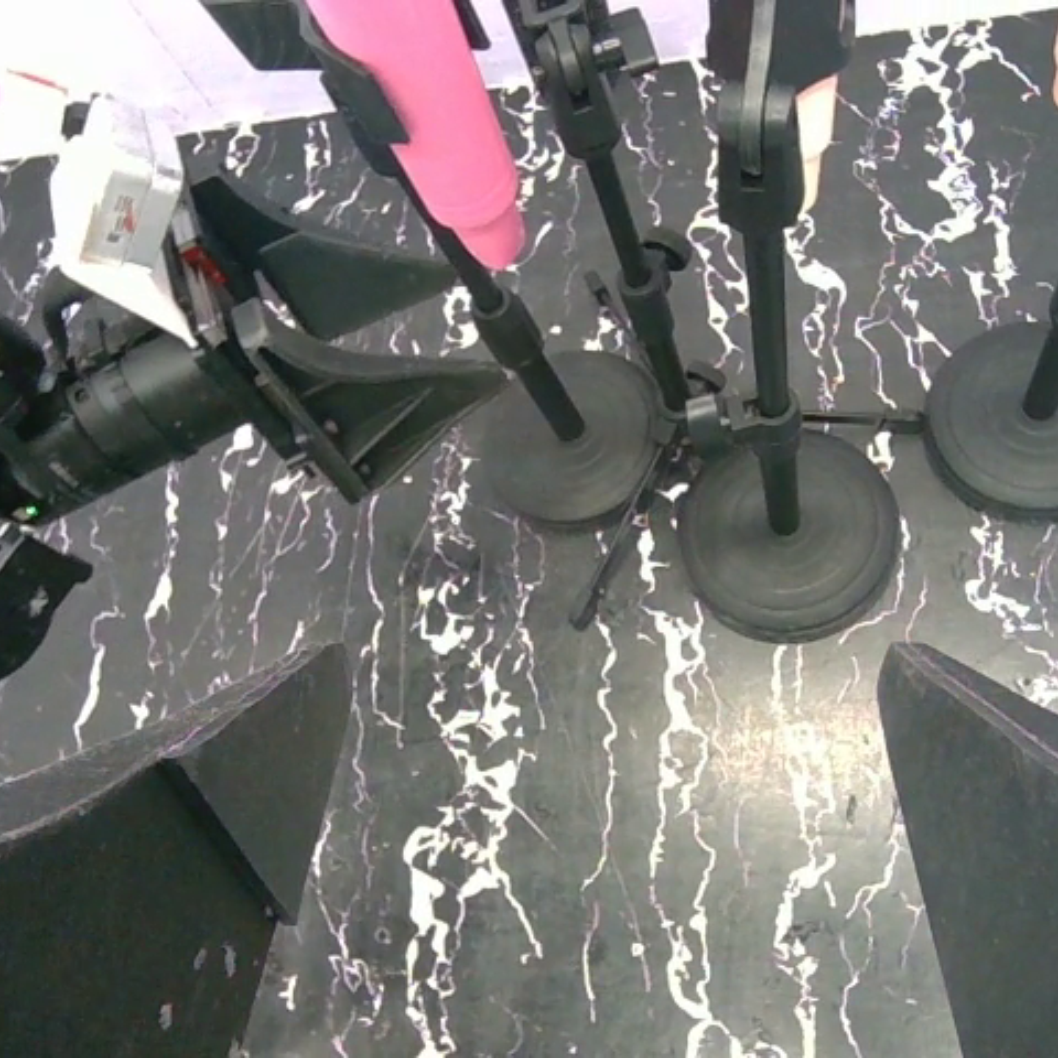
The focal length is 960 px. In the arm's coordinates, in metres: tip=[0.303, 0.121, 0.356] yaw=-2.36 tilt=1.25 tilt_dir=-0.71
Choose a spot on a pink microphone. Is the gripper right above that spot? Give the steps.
Pink microphone: at (424, 93)
Going straight down, the gripper lands at: (784, 822)
Offset right in the image ≈ -0.059 m
Offset up in the image ≈ 0.165 m
Image right, in the arm's axes = (cos(yaw), sin(yaw)) = (cos(-2.36), sin(-2.36)) = (-0.710, -0.704)
Image up, in the arm's axes = (-sin(yaw), cos(yaw)) = (0.704, -0.710)
Move = offset right × image right + offset up × image up = -0.059 × (-0.710, -0.704) + 0.165 × (0.704, -0.710) = (0.158, -0.076) m
Goal = tip + move = (0.303, 0.121) + (0.158, -0.076) = (0.461, 0.045) m
Length of the move = √(0.158² + (-0.076)²) = 0.175 m
Lined up (within 0.02 m)? 0.175 ≥ 0.02, so no
